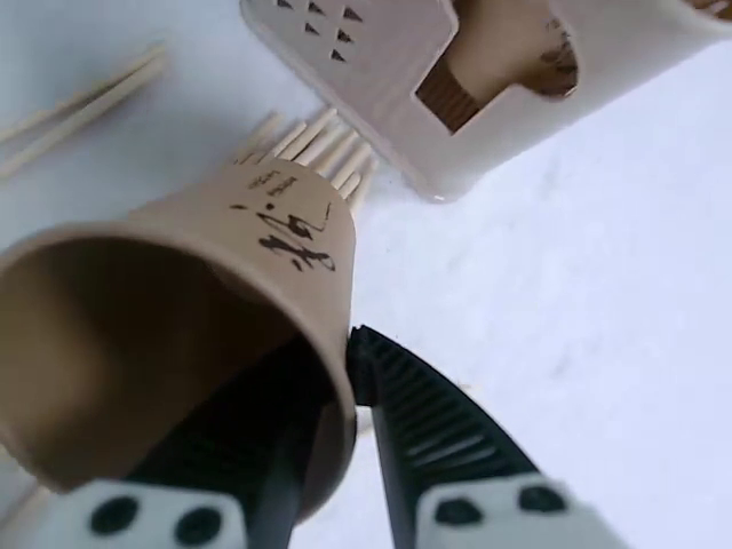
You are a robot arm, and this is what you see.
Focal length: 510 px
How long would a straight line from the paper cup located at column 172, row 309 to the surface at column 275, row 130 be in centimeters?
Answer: 10.9
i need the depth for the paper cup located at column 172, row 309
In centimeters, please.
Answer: 16.1
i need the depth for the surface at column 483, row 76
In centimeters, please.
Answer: 16.7
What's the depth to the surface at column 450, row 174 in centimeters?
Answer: 22.7
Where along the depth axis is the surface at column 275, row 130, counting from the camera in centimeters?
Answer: 23.7
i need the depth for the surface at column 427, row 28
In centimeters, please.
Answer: 16.3
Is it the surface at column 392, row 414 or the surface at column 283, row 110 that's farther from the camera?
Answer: surface at column 283, row 110
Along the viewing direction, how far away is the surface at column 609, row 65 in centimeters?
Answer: 12.9
